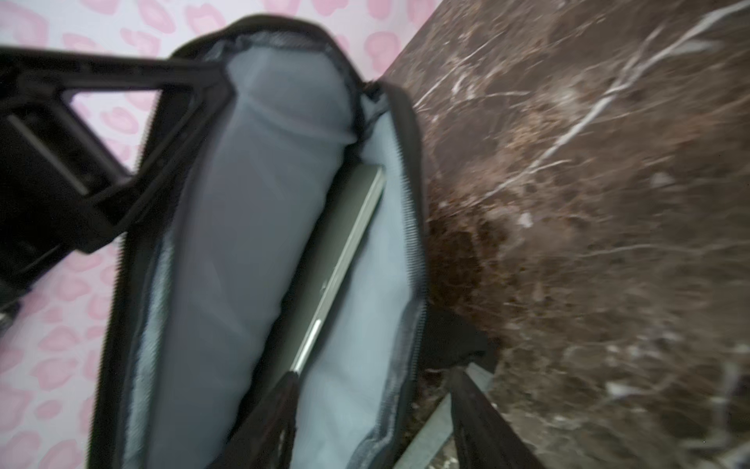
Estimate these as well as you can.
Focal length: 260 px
State whether the bag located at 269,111 appears left or right of the gripper. Left
In gripper-forward terms, how far away is the bag from the tips? 0.085m
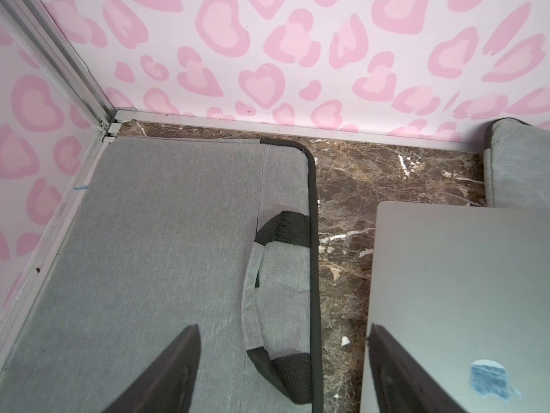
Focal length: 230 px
State whether the grey laptop appears left or right of the gripper. Right
In gripper-forward terms, how far away is the grey laptop from the tips? 0.109m
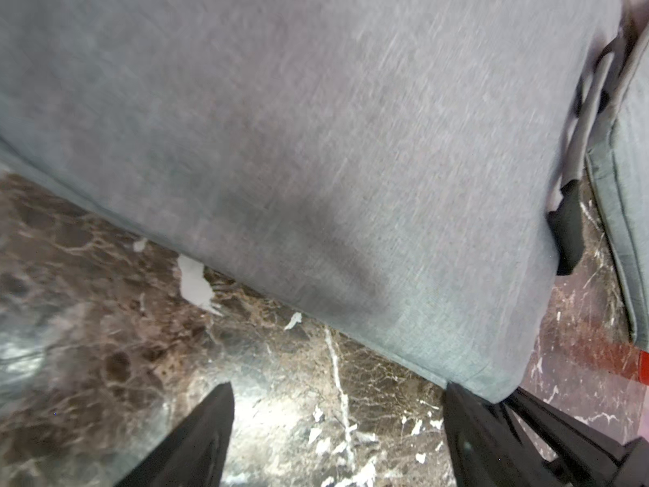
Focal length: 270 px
State whether the grey cloth located at 642,144 appears left or right of the gripper. Right
In gripper-forward terms, how far away is the grey cloth located at 642,144 from the tips? 0.254m
